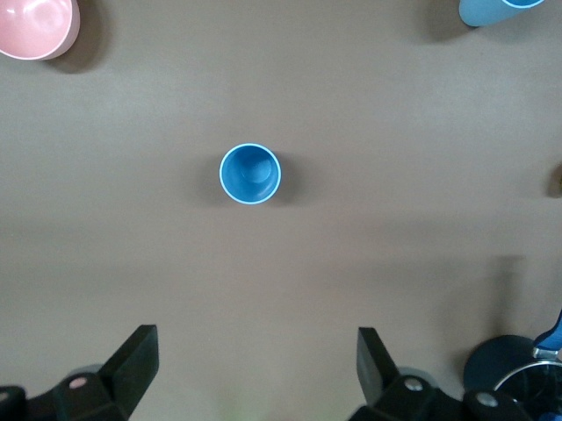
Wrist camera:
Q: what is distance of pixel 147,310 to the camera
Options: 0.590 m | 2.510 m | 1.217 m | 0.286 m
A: 0.590 m
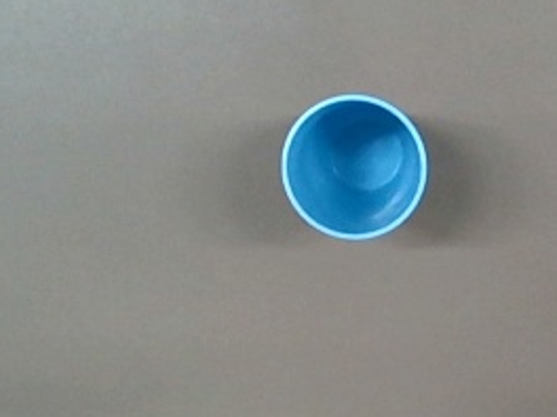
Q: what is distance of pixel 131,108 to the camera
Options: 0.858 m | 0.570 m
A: 0.570 m
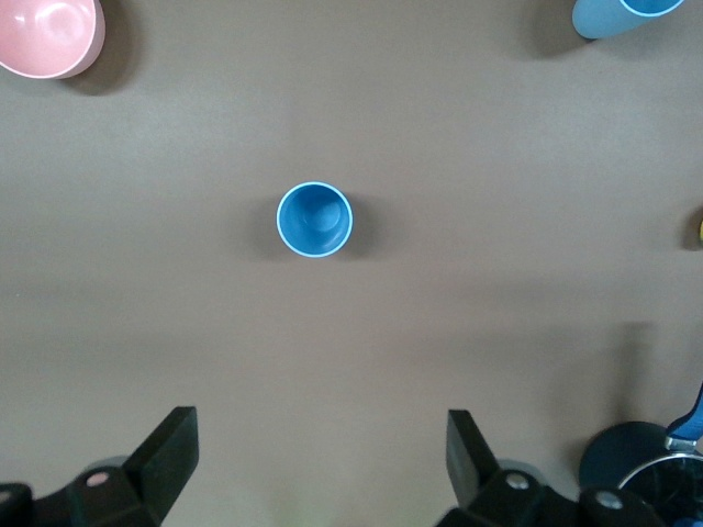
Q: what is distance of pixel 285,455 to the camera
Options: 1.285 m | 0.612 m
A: 0.612 m
